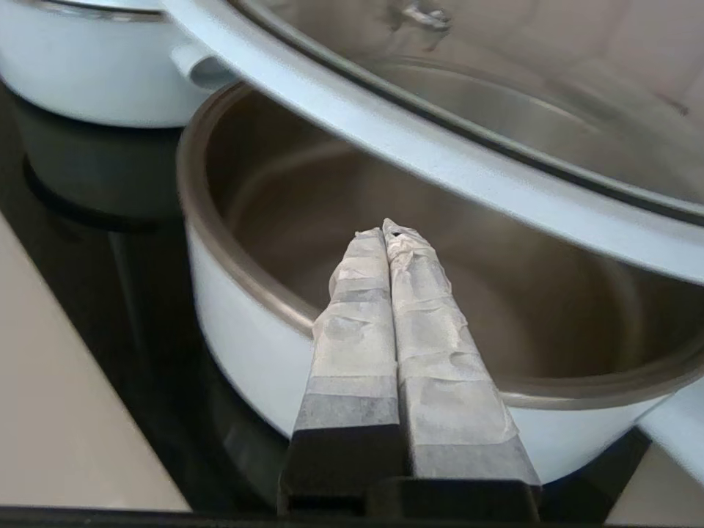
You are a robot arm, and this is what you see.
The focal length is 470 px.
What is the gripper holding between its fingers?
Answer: Nothing that can be seen.
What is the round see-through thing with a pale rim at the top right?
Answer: It is a glass pot lid.
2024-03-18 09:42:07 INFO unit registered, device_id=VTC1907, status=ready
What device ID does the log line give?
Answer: The device ID in the log line is VTC1907.
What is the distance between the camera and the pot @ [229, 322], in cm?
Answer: 22.6cm
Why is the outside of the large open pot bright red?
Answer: The outside of the large open pot is white, not red.
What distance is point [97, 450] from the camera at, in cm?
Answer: 23.7cm
